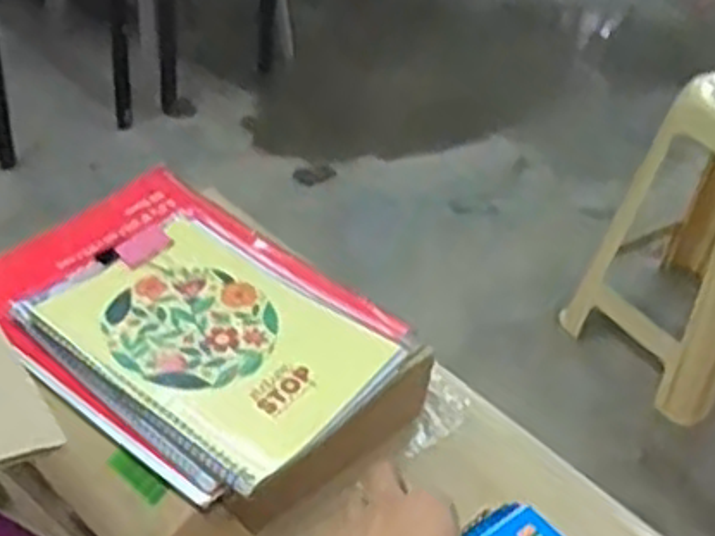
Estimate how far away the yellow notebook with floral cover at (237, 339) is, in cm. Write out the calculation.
Endpoints: (24, 303), (403, 356)
Actual size ≈ 26.0 cm
Size in pixels = √((403 − 24)² + (356 − 303)²) = 383 px
Focal length ≈ 1010 px
Distance from the camera = focal length × actual size ÷ size in pixels = 1010 × 26.0 ÷ 383 = 68.6 cm
